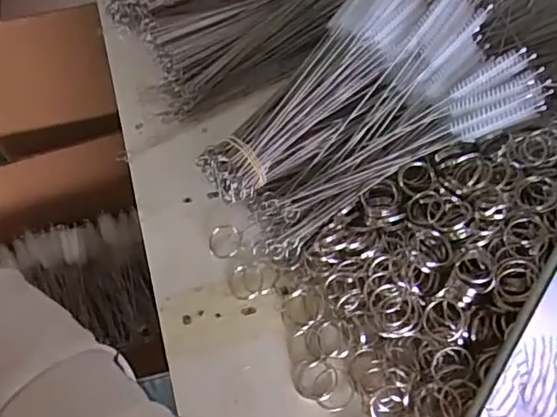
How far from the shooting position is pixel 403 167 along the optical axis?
37.6 centimetres

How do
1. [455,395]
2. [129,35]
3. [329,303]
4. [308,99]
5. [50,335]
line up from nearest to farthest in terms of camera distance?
[50,335] < [455,395] < [329,303] < [308,99] < [129,35]

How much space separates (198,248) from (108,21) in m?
0.24

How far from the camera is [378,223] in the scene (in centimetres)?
35.8

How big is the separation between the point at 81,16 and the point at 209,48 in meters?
0.25

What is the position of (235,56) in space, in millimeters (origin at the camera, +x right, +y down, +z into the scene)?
(-36, -128, 460)

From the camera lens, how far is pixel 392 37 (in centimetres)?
39.7

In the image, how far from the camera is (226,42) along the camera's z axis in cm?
46.5

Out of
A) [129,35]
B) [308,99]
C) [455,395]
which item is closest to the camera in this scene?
[455,395]

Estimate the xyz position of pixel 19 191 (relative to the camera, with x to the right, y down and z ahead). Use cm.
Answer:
(-37.8, -2.6, 80.3)

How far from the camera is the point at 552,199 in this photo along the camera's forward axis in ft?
1.09

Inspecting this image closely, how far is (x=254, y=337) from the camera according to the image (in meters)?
0.36

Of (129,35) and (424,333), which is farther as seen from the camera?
(129,35)

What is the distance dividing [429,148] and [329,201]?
7.7 cm

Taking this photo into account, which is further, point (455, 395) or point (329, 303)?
point (329, 303)

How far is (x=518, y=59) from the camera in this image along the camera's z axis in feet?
1.22

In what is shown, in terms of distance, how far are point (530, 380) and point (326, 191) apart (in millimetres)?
169

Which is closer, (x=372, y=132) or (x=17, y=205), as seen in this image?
(x=372, y=132)

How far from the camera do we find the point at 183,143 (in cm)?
43.8

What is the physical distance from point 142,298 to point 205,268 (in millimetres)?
520

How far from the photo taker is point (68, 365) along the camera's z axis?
254 mm

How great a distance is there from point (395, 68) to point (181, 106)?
0.17 metres

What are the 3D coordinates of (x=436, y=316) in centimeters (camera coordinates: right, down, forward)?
(9.5, 6.5, 33.0)
